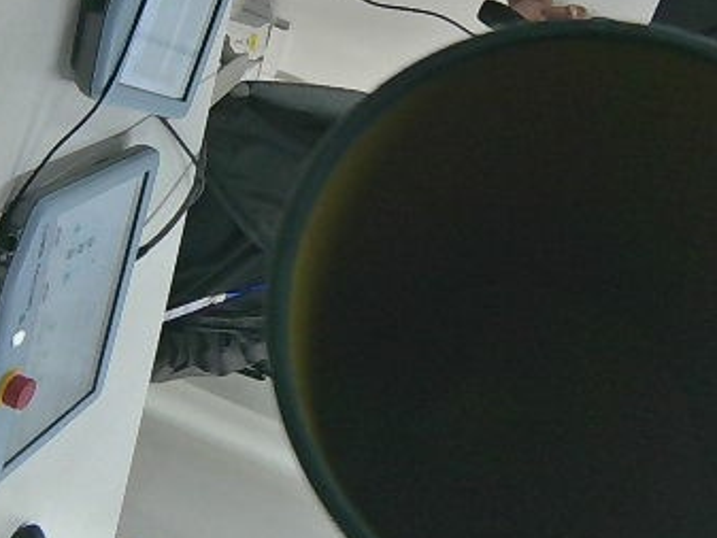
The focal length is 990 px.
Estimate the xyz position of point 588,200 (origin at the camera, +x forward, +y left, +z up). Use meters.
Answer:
(0.147, -0.035, 0.010)

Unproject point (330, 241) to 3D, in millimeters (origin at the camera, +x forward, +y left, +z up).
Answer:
(124, 3, 4)

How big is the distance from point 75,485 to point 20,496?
170 millimetres

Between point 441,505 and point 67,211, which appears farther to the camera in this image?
point 67,211

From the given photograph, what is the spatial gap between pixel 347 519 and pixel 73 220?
805mm

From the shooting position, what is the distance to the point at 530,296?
0.170 meters

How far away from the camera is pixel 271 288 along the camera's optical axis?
0.106 metres

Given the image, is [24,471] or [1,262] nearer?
[1,262]

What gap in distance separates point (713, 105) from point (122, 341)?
1.142m

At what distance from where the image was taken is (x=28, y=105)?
77.6cm

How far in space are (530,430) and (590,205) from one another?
0.040 m

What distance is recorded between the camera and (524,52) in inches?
4.79

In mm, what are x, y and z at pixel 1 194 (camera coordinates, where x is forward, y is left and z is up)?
(795, 281, 59)

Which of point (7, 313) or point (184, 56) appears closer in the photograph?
point (7, 313)

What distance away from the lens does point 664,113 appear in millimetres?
127

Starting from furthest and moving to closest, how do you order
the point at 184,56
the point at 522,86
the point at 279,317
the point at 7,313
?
the point at 184,56 > the point at 7,313 > the point at 522,86 > the point at 279,317

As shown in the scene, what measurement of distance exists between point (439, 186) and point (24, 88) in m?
0.682

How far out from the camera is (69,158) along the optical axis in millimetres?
877

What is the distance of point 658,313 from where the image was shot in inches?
6.11

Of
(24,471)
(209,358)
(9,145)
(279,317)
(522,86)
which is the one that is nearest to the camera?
(279,317)

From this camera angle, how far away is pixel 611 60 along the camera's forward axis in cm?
12.3

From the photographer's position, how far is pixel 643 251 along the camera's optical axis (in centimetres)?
14.9

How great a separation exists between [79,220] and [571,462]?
783mm
